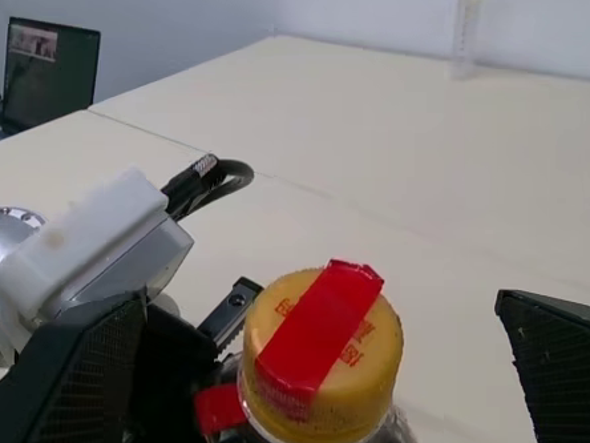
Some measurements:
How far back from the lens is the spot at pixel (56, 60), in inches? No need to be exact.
about 42 inches
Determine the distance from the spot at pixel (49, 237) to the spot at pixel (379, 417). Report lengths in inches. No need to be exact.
about 3 inches
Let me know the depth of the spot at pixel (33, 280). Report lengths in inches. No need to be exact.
about 5 inches
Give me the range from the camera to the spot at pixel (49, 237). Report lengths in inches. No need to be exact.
about 5 inches
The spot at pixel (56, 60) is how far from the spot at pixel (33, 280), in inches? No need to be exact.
about 43 inches
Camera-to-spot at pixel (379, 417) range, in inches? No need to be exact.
about 4 inches
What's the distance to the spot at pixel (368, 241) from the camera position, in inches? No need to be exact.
about 16 inches
